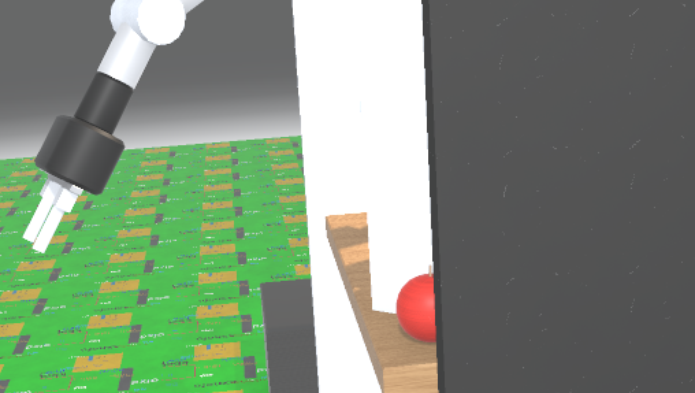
<question>Between the spot at [692, 22] and the spot at [390, 278], which is nearer the lens?</question>
<answer>The spot at [692, 22] is closer.</answer>
<question>Please report the distance between the lens and the spot at [97, 182]. Give it in centimetres. A rough figure will do.</question>
<answer>I'd say 99 cm.</answer>
<question>How far apart, point to point, are the spot at [390, 278] and the spot at [409, 236] (centimetres)? A rough figure will do.</question>
<answer>~5 cm</answer>
